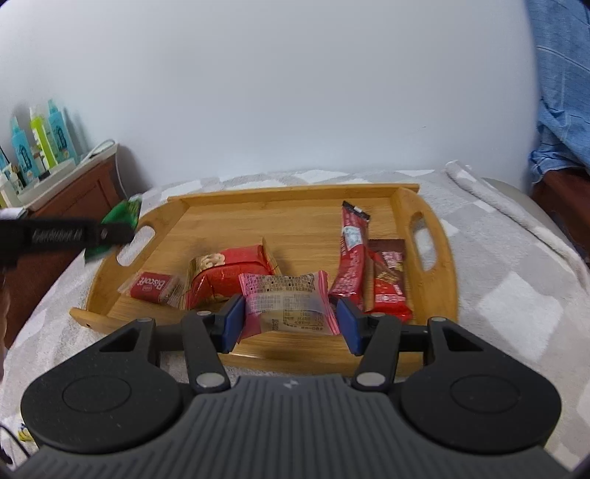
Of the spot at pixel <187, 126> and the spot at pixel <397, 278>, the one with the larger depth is the spot at pixel <187, 126>.
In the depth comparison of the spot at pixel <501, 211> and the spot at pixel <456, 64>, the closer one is the spot at pixel <501, 211>.
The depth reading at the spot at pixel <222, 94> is 48.8 centimeters.
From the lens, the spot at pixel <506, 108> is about 38.2 centimeters away.
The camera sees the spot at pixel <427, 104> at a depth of 43.1 centimeters.
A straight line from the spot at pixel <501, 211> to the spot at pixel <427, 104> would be 24.5 centimeters long.
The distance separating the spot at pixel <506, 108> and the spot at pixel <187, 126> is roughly 68.0 centimeters.
